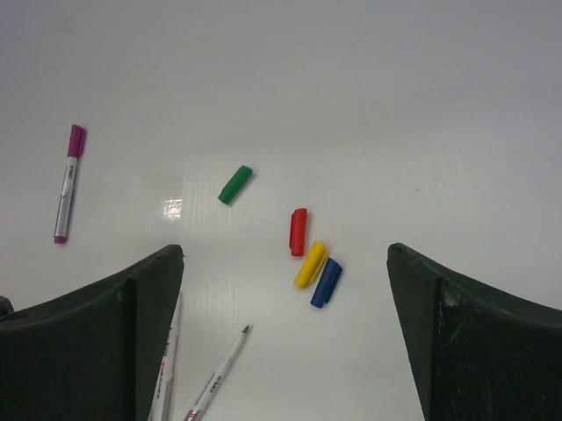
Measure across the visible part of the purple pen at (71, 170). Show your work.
True size ≈ 14.0 cm
Endpoints: (60, 244), (79, 126)
Size in pixels = √((79 - 60)² + (244 - 126)²) = 120 px
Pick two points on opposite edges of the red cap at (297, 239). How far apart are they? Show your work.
True size ≈ 4.2 cm
Endpoints: (296, 256), (299, 208)
Size in pixels = √((299 - 296)² + (256 - 208)²) = 48 px
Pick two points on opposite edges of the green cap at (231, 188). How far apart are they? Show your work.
True size ≈ 4.3 cm
Endpoints: (221, 202), (249, 167)
Size in pixels = √((249 - 221)² + (202 - 167)²) = 45 px
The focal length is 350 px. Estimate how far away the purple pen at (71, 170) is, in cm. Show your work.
Depth = focal length · true size / size in pixels = 350 · 14.0 / 120 = 40.8 cm
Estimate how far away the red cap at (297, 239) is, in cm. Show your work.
Depth = focal length · true size / size in pixels = 350 · 4.2 / 48 = 30.6 cm
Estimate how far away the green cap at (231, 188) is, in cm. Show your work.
Depth = focal length · true size / size in pixels = 350 · 4.3 / 45 = 33.4 cm
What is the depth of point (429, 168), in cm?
29.5
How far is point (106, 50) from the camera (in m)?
0.436
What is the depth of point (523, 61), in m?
0.299
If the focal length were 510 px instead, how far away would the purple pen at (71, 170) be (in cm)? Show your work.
Depth = focal length · true size / size in pixels = 510 · 14.0 / 120 = 59.5 cm
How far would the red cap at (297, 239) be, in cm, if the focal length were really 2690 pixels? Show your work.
Depth = focal length · true size / size in pixels = 2690 · 4.2 / 48 = 235.4 cm
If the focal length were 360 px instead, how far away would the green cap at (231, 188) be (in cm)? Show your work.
Depth = focal length · true size / size in pixels = 360 · 4.3 / 45 = 34.4 cm
